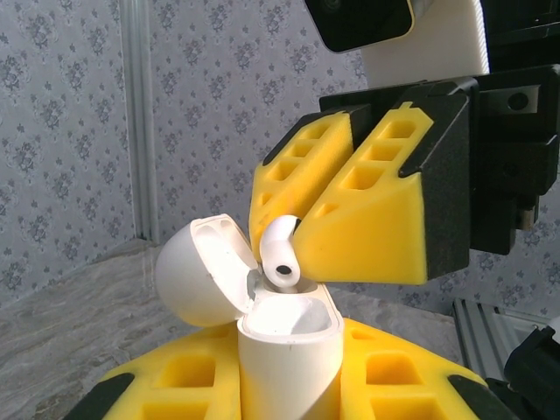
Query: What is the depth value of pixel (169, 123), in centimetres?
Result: It's about 78.8 cm away.
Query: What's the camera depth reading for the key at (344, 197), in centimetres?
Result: I can't tell, because I don't see any key.
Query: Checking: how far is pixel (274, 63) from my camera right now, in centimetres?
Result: The camera is 67.5 cm from pixel (274, 63).
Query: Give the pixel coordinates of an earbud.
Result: (282, 254)
